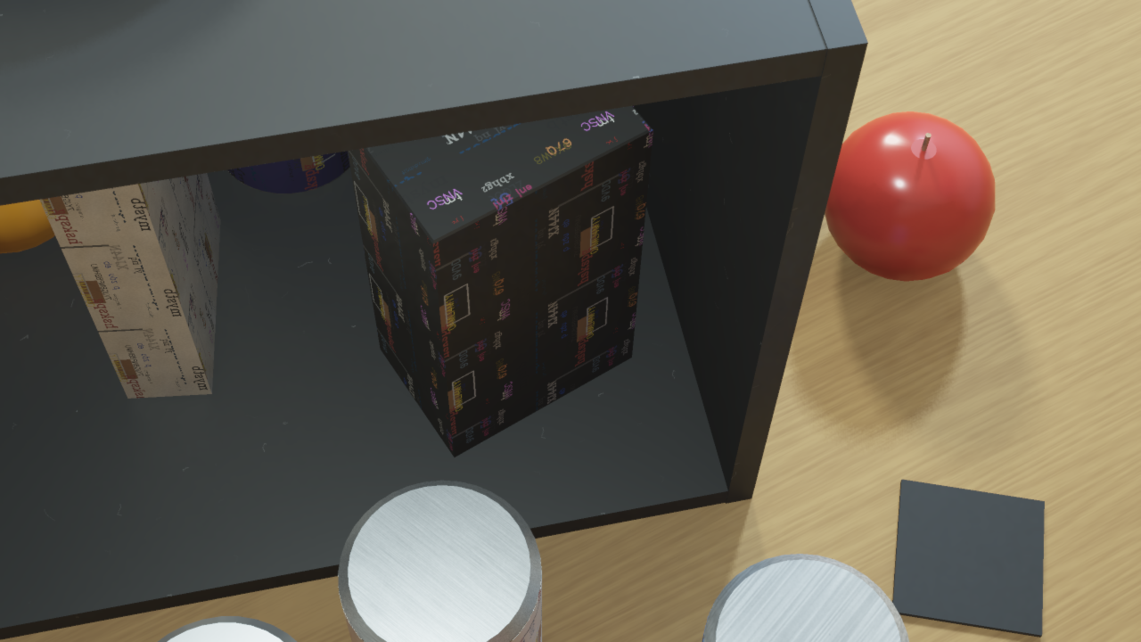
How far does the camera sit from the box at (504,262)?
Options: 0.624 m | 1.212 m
0.624 m
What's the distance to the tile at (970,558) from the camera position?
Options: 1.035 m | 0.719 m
0.719 m
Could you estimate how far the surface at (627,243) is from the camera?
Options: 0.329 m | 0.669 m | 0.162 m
0.669 m
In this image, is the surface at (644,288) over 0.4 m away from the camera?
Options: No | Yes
Yes
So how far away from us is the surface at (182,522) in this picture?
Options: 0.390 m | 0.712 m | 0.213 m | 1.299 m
0.712 m
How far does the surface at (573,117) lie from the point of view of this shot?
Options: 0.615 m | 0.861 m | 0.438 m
0.615 m
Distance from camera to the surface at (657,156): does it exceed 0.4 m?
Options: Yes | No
Yes
